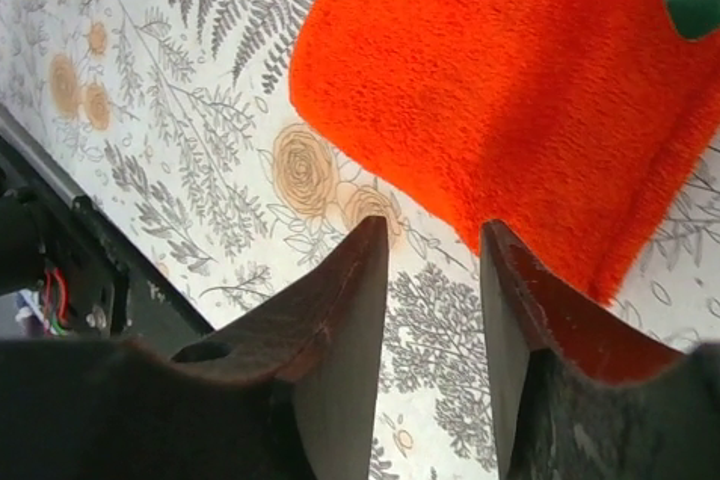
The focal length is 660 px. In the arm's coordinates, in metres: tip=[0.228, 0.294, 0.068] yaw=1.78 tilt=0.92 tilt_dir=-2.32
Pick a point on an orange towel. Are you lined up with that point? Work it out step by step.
Orange towel: pixel (498, 77)
Where the gripper would land if it went straight down: (537, 191)
Offset right in the picture ~ -0.013 m
Offset up in the picture ~ 0.032 m
Picture right, in the arm's axes = (cos(yaw), sin(yaw)) = (cos(1.78), sin(1.78)) = (-0.208, 0.978)
Picture up, in the arm's axes = (-sin(yaw), cos(yaw)) = (-0.978, -0.208)
Move = offset right * picture right + offset up * picture up = -0.013 * (-0.208, 0.978) + 0.032 * (-0.978, -0.208) = (-0.029, -0.019) m
New position = tip + move = (0.228, 0.294) + (-0.029, -0.019) = (0.199, 0.275) m
Distance to move = sqrt((-0.029)**2 + (-0.019)**2) = 0.035 m
Lined up (within 0.02 m)? 0.035 >= 0.02, so no
